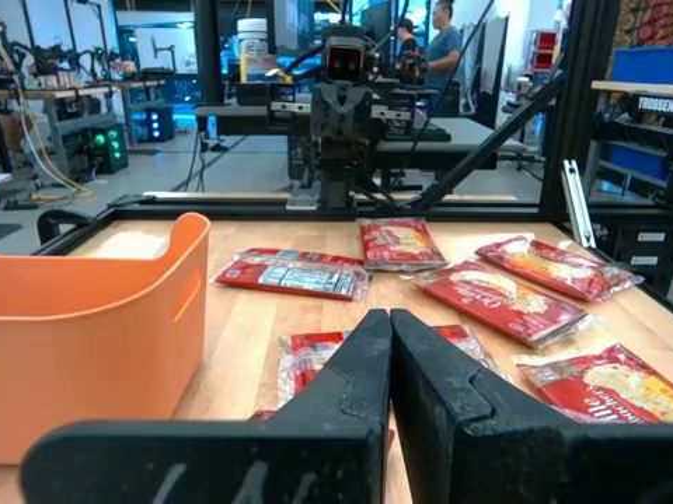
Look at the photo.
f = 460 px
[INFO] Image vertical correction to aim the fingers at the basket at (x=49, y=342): down
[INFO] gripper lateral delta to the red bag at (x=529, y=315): 16.7cm right
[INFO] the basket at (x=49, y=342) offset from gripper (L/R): 15.8cm left
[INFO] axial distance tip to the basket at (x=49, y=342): 9.8cm
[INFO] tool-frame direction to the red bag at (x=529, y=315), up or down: down
